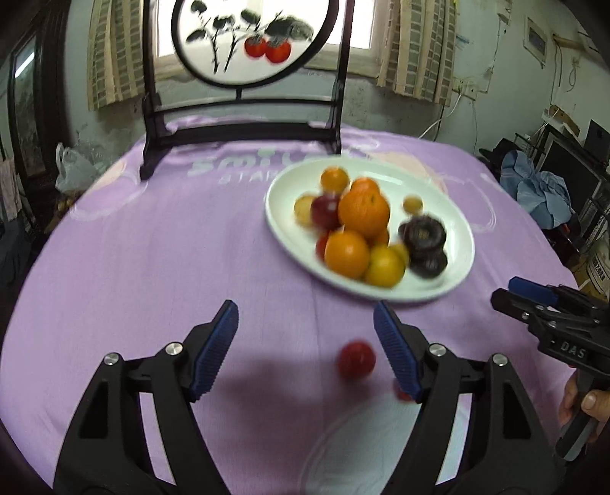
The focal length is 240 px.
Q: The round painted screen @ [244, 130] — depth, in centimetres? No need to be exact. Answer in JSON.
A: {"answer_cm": 37}
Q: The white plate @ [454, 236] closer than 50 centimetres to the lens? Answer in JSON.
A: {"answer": true}
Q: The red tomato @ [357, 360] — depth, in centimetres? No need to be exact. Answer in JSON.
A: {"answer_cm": 14}
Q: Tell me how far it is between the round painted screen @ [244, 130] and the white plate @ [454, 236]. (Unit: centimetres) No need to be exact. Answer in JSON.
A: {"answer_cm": 37}
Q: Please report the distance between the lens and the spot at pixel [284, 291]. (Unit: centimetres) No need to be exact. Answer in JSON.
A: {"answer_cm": 20}
